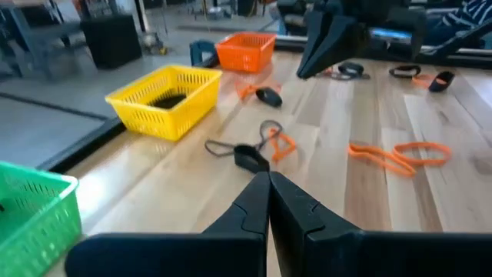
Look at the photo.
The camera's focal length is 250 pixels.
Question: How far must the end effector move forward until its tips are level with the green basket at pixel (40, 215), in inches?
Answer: Projected onto the approach axis, the distance from the fingertips to the green basket at pixel (40, 215) comes to 2 inches.

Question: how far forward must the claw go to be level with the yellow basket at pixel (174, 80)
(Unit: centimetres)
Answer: The yellow basket at pixel (174, 80) lies ahead of the gripper tips, along the gripper axis, by 36 centimetres.

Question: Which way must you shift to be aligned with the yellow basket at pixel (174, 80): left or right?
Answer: In this image, the yellow basket at pixel (174, 80) sits on the gripper's left.

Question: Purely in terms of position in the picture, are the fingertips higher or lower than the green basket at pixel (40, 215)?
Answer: The fingertips are higher in the picture.

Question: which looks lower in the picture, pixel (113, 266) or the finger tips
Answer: In the picture, pixel (113, 266) appears lower than the finger tips.

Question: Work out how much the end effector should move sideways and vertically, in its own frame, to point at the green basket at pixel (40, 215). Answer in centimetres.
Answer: To line the gripper up with the green basket at pixel (40, 215) in its own frame, it should move 16 centimetres left and 6 centimetres down.

